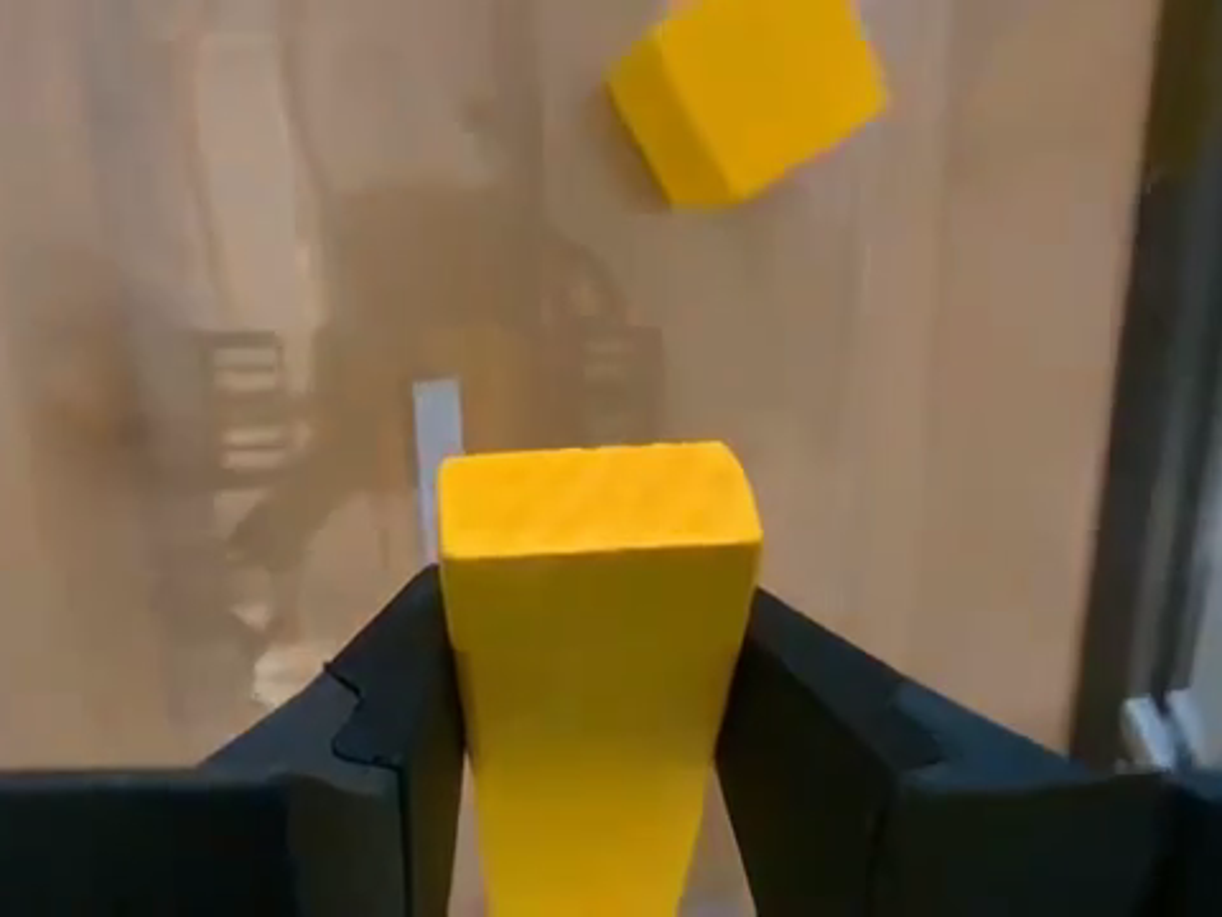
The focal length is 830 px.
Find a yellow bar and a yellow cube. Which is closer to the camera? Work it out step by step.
Yellow bar: at (594, 650), depth ≈ 8.0 cm
Yellow cube: at (747, 95), depth ≈ 14.8 cm
Depths: 8.0 < 14.8
Closer to the camera: yellow bar
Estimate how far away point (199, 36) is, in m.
0.156
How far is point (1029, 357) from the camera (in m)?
0.199
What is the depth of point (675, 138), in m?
0.159
